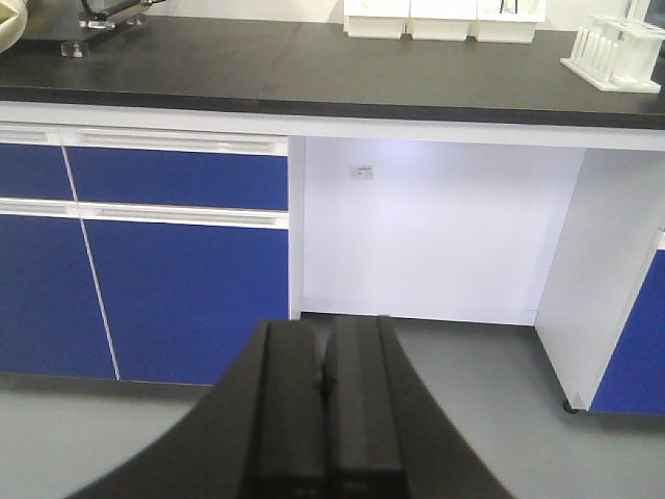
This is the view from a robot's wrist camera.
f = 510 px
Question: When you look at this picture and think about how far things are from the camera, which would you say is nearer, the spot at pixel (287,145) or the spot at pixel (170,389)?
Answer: The spot at pixel (287,145)

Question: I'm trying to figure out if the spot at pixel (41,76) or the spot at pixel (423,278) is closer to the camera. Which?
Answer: The spot at pixel (41,76)

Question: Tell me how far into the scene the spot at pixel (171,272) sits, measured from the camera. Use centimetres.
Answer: 100.6 cm

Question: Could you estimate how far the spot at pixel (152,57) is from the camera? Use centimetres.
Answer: 102.6 cm

